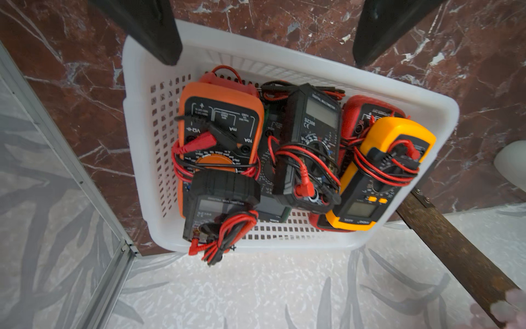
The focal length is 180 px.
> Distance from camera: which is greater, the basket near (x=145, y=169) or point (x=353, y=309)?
Point (x=353, y=309).
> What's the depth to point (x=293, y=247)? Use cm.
Around 31.2 centimeters.
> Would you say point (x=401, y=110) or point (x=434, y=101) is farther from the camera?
Point (x=401, y=110).
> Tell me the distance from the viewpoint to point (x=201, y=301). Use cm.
Around 39.8 centimeters.
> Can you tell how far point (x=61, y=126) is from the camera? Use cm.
Around 25.7 centimeters.
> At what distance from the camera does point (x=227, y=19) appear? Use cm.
Around 22.2 centimeters.
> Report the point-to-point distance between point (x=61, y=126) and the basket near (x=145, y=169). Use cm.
Around 18.2 centimeters.
